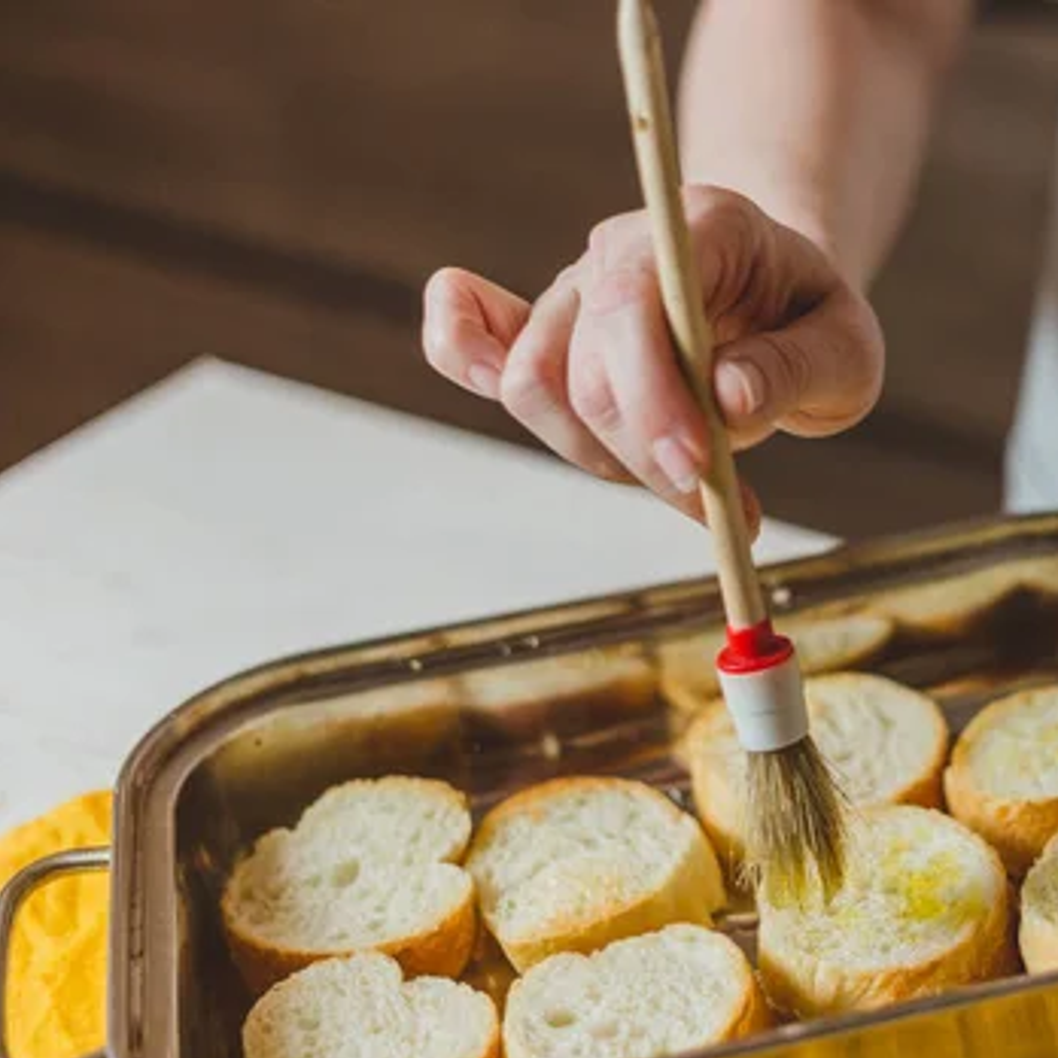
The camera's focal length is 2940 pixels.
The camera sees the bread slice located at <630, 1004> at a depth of 0.732 m.
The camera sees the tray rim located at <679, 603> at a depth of 0.838 m.
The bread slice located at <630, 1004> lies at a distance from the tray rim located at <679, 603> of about 0.146 m.
